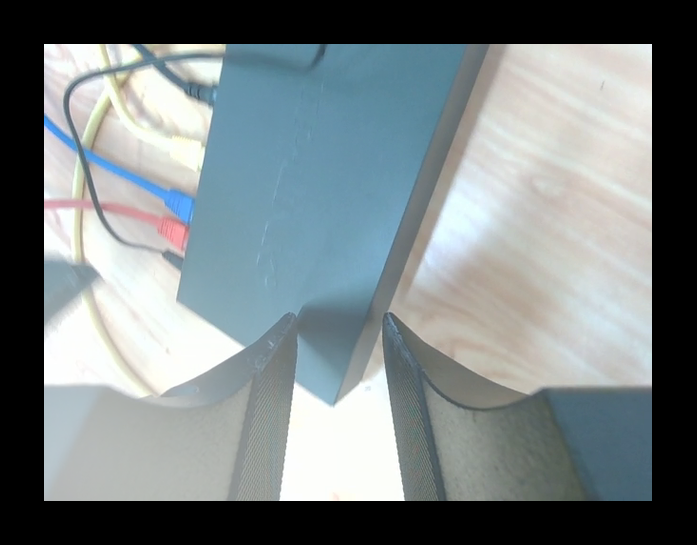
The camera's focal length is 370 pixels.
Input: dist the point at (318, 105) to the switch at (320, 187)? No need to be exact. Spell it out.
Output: Twenty-nine millimetres.
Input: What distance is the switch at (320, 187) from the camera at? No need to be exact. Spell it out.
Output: One hundred thirty-seven millimetres.
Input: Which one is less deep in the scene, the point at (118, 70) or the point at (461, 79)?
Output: The point at (461, 79).
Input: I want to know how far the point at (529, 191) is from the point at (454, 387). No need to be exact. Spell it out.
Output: Eighty-four millimetres.
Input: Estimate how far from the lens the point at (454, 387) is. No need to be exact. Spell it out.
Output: Seventy-six millimetres.
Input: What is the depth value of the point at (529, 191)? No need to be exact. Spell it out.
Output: One hundred twenty-seven millimetres.
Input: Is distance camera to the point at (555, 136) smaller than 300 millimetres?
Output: Yes.
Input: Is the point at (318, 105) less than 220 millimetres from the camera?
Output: Yes.
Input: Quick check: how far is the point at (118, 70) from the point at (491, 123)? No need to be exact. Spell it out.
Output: Two hundred fourteen millimetres.
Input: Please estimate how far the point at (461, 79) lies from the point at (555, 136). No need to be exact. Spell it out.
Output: Thirty-seven millimetres.
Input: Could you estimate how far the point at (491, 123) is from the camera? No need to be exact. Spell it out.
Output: One hundred thirty millimetres.
